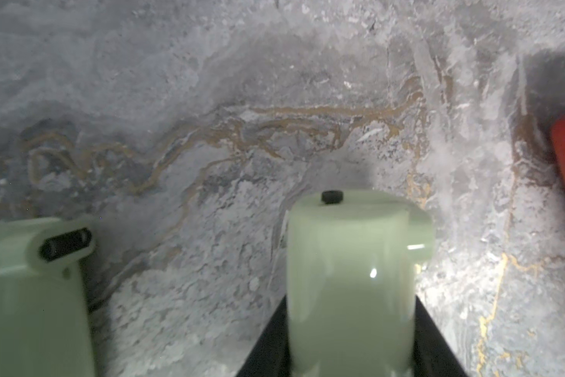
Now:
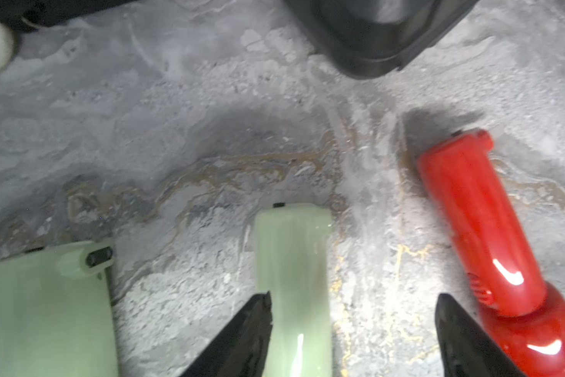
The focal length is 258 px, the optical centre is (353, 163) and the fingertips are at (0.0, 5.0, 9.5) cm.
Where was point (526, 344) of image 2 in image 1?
out of view
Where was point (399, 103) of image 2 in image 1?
[522, 40]
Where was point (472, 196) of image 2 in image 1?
out of view
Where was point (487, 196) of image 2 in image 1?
out of view
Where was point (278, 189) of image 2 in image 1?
[332, 160]
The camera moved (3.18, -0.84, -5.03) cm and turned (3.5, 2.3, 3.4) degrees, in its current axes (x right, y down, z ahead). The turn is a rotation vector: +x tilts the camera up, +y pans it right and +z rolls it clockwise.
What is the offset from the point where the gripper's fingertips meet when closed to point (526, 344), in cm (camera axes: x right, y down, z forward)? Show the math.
Same point in image 1: out of view, so can't triangulate
Depth by eye ≈ 12.4 cm
Right of the camera ≈ 8.3 cm
Down from the camera ≈ 8.2 cm
Offset = (right, down, depth) − fingertips = (8.3, 8.2, 12.4) − (0.0, 5.0, 9.5) = (8.3, 3.2, 2.9) cm
Between the fingers? no
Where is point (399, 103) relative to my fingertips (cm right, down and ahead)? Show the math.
Same point in image 1: (522, 40)
Lens distortion: small
Without the rotation = (522, 40) rotated by (-3.5, -2.3, -3.4) degrees = (497, 53)
Shift in x = 497 − 399 = 98 px
Pixels from centre = 497 − 353 = 144 px
Depth = (focal length × move right − pixels from centre × move ahead) / shift = (258 × 3.18 − 144 × (-5.03)) / 98 = (820.44 − (-724.32)) / 98 = 1544.76 / 98 = 15.8 cm
Right of the camera ≈ 2.8 cm
Down from the camera ≈ -3.4 cm
Offset = (right, down, depth) − fingertips = (2.8, -3.4, 15.8) − (0.0, 5.0, 9.5) = (2.8, -8.4, 6.3) cm
Between the fingers? no
